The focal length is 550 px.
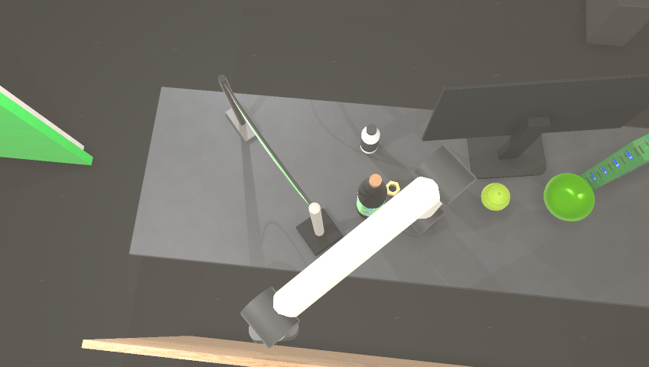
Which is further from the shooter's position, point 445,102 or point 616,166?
point 616,166

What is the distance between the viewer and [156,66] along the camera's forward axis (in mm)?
2727

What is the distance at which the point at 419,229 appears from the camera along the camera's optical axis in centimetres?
149.1

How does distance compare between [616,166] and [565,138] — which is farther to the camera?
[565,138]

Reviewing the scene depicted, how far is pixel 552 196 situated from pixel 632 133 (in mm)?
323

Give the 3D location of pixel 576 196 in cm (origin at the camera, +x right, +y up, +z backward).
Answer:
(73.2, -3.9, -160.6)

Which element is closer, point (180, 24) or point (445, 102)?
point (445, 102)

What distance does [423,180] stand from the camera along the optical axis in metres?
1.214

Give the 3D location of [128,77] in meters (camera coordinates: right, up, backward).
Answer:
(-0.964, 0.520, -2.715)

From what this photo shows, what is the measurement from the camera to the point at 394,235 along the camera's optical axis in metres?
1.230

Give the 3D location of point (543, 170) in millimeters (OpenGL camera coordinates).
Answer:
(645, 37, -1627)

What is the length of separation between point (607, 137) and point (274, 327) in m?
1.150

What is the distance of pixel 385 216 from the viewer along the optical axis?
1.215 metres

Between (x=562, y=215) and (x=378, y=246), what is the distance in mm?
669

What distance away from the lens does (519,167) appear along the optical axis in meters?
1.632

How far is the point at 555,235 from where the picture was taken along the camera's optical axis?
158.7cm

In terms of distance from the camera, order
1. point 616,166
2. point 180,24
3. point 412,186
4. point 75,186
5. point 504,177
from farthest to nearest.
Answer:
1. point 180,24
2. point 75,186
3. point 504,177
4. point 616,166
5. point 412,186

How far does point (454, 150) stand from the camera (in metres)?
1.661

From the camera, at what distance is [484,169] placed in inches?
64.29

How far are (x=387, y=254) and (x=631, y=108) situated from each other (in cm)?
73.3

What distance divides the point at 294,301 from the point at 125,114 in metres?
1.795

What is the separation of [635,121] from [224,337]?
2.122m

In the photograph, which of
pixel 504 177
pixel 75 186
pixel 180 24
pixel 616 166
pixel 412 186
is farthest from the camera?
pixel 180 24
